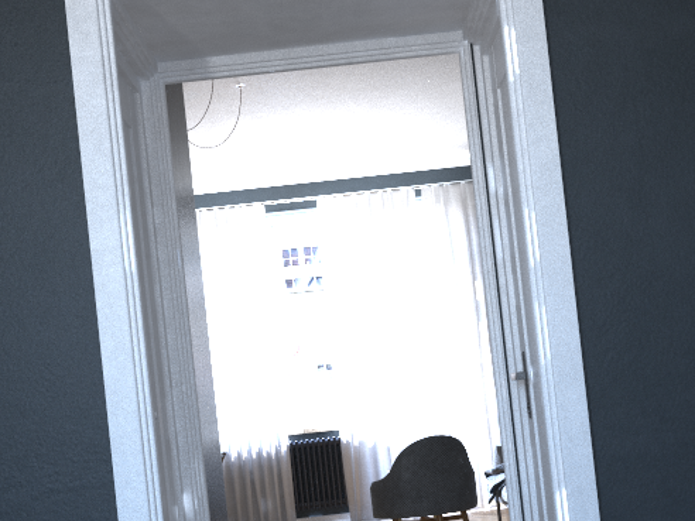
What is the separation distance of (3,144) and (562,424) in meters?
1.55

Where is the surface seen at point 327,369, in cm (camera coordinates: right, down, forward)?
(-18, 96, 1095)

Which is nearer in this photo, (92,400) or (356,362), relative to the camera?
(92,400)

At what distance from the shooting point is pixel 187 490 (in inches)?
156

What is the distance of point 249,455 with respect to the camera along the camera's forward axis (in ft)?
34.4

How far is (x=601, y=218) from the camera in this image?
3132mm

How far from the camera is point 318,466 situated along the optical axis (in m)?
10.6

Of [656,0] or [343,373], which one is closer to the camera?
[656,0]

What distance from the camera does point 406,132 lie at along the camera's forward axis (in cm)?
949

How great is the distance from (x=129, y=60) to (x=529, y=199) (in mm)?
1395

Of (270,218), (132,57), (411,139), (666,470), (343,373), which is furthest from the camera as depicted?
(270,218)

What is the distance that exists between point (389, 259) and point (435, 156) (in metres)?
0.94

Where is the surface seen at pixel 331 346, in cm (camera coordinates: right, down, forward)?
(-14, 73, 1058)

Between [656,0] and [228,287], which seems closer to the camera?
[656,0]

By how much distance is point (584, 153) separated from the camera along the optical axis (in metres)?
3.15

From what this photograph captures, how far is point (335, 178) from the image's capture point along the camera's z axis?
10891mm

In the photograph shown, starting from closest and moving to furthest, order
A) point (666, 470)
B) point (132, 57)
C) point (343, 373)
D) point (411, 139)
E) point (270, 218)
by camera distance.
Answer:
point (666, 470) → point (132, 57) → point (411, 139) → point (343, 373) → point (270, 218)

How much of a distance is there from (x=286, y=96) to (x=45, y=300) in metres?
5.03

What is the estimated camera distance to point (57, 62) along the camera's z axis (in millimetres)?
3177

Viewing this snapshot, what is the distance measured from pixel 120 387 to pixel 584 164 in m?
1.27

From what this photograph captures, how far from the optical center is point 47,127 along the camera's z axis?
316cm

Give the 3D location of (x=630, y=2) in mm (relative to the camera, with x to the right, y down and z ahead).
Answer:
(707, -642, 3190)

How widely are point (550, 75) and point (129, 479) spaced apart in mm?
1436
